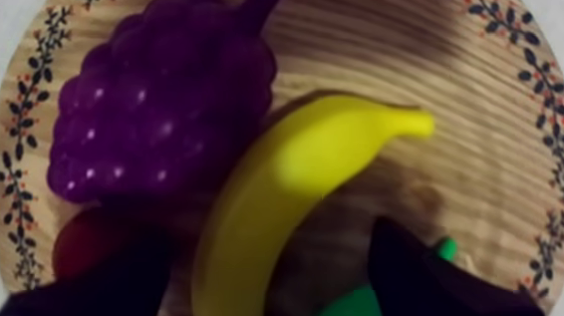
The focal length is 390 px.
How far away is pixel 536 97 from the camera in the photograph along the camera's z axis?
0.486 ft

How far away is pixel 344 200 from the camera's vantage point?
163 millimetres

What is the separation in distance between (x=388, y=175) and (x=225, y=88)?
3.22 inches

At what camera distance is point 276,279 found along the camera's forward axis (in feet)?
0.546

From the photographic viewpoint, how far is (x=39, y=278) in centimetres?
16.4

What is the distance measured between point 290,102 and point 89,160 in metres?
0.083

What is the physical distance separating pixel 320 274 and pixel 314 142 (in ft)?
0.221

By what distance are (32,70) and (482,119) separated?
20.9 cm

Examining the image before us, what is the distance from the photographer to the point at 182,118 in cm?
11.6

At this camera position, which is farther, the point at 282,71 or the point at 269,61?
the point at 282,71

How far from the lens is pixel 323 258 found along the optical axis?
165mm

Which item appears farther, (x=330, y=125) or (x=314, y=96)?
(x=314, y=96)

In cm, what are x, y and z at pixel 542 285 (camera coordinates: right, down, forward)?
(13.3, 6.5, 15.7)

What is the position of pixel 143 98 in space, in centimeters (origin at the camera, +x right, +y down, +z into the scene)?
(-4.3, -1.9, 11.4)

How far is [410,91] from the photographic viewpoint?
15.7 centimetres

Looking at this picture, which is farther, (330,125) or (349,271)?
(349,271)

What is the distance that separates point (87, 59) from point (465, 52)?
15.2cm

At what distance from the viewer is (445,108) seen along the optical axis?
0.511 feet

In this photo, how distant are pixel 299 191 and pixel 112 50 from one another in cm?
8.0

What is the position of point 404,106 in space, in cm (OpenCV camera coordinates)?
(5.1, -2.2, 15.6)

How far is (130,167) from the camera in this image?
12.0cm
